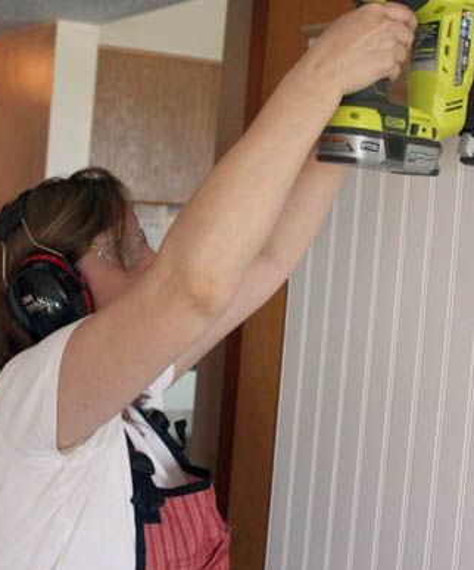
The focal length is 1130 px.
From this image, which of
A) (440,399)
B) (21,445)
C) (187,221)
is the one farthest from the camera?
(440,399)

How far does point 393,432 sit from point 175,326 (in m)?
0.69

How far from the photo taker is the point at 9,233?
5.20 ft

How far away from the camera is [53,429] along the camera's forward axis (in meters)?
1.33

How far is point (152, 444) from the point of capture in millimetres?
1573

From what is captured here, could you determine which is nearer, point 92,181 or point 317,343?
point 92,181

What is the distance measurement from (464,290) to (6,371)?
0.66 m

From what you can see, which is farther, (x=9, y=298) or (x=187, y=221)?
(x=9, y=298)

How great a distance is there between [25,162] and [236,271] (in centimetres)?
280

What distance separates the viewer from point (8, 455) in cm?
142

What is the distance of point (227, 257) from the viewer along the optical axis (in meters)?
1.15

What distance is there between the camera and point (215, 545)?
1557mm

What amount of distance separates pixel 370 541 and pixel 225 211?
836mm

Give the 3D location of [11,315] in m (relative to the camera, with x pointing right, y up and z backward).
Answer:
(-0.32, -0.04, -1.58)

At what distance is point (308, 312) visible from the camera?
6.51 feet

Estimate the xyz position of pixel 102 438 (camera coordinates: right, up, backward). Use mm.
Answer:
(-168, -191, -1406)

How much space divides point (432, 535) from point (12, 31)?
2.95 metres

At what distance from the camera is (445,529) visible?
165 centimetres

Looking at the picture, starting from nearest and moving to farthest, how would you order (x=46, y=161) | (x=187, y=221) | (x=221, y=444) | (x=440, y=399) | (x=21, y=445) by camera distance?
(x=187, y=221)
(x=21, y=445)
(x=440, y=399)
(x=221, y=444)
(x=46, y=161)

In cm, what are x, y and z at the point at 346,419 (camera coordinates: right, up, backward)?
(18, -22, -187)

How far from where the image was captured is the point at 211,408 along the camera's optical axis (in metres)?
2.43

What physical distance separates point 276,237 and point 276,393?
0.52 m

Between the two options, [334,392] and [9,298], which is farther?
[334,392]
